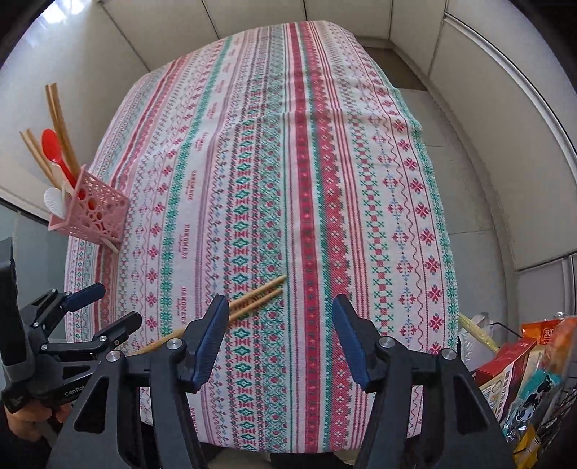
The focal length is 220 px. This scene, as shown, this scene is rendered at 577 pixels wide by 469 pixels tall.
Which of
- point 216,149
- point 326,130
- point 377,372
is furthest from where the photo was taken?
point 216,149

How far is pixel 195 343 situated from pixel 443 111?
0.96 m

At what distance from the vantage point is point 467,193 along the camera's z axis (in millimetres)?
493

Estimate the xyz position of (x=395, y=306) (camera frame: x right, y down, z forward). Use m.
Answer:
(0.108, 0.059, 0.184)

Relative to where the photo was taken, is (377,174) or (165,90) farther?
(165,90)

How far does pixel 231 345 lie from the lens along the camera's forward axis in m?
0.20

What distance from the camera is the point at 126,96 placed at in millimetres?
393

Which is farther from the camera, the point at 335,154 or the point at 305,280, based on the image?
the point at 335,154

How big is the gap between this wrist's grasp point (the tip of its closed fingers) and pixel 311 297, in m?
0.08

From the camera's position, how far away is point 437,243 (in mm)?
187

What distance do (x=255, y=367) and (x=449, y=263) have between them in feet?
0.74

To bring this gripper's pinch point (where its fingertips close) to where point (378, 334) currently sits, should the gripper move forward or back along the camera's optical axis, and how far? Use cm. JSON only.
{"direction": "back", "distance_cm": 4.6}

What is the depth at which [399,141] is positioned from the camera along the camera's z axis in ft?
0.72

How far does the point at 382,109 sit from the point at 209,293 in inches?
12.58

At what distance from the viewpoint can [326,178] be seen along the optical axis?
0.743 ft

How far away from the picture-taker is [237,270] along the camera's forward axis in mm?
218

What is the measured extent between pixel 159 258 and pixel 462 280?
0.67m

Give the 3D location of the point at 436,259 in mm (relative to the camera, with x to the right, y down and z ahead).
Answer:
(155, 16, 183)

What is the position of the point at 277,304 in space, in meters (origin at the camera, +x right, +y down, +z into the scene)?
(-0.004, 0.058, 0.204)

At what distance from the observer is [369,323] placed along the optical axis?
0.298 ft

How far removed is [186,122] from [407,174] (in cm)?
33.2

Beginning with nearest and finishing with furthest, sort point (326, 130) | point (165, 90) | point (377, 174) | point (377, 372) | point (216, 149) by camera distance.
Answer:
1. point (377, 372)
2. point (377, 174)
3. point (326, 130)
4. point (216, 149)
5. point (165, 90)

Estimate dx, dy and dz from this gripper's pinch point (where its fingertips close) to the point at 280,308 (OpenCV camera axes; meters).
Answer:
(-0.003, 0.025, 0.073)

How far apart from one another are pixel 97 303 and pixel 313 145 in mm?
377

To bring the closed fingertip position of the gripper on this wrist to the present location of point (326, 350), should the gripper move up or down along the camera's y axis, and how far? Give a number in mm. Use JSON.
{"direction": "down", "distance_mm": 63}

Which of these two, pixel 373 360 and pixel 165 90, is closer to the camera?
pixel 373 360

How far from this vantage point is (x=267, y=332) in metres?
0.20
